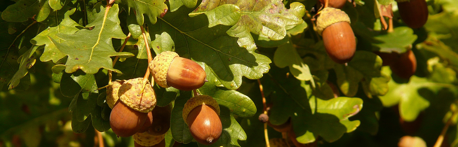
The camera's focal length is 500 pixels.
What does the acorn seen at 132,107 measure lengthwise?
roughly 3 cm

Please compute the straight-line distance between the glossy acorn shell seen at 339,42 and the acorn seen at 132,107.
roughly 12 cm

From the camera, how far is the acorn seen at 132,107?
roughly 21 cm

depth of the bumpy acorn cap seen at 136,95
roughly 21 cm

